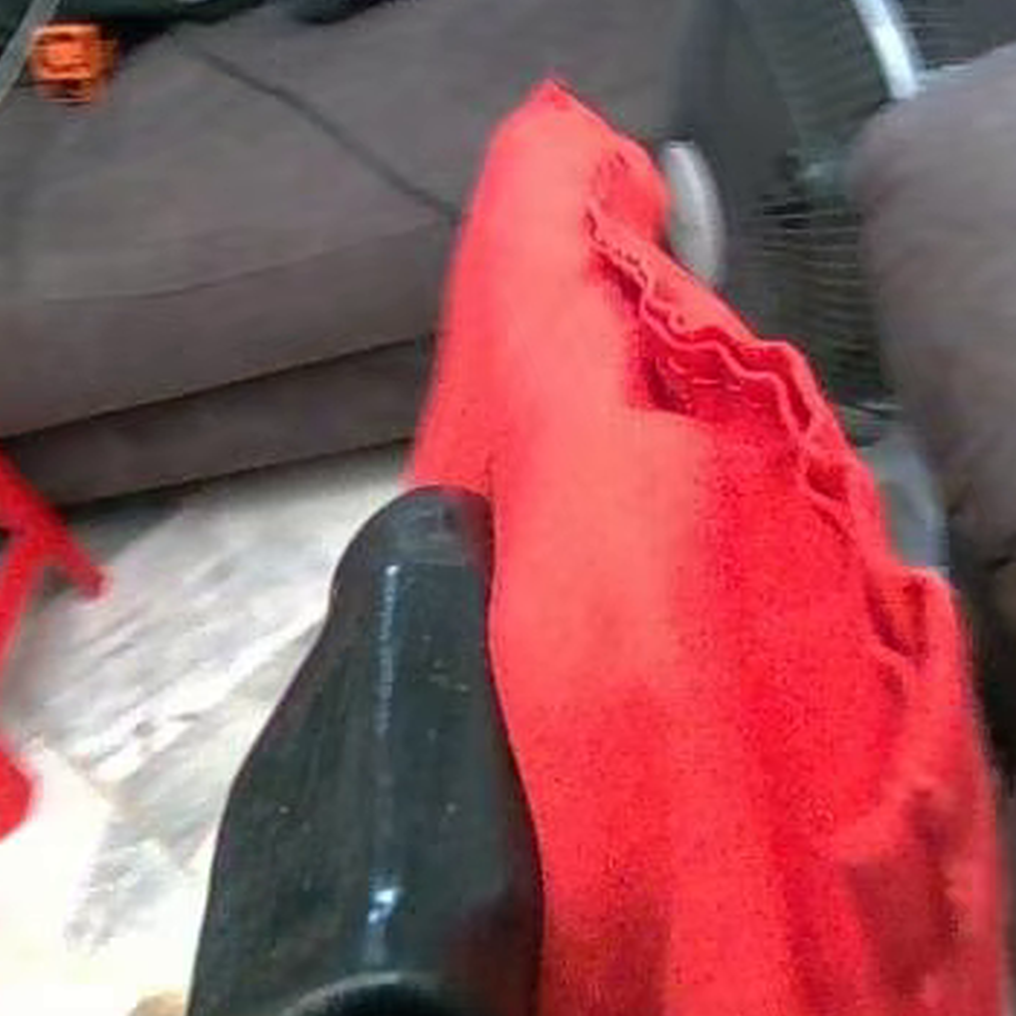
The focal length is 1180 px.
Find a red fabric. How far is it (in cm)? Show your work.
Position in the image: (735, 689)
Edges: (495, 657), (928, 574)
Size in the image = √((928 - 495)² + (657 - 574)²) = 441 px
Real size ≈ 2.6 cm
Depth = focal length · real size / size in the image = 1180 · 2.6 / 441 = 7.0 cm
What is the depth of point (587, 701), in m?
0.067
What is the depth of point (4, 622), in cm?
109.5
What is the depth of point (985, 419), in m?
0.393
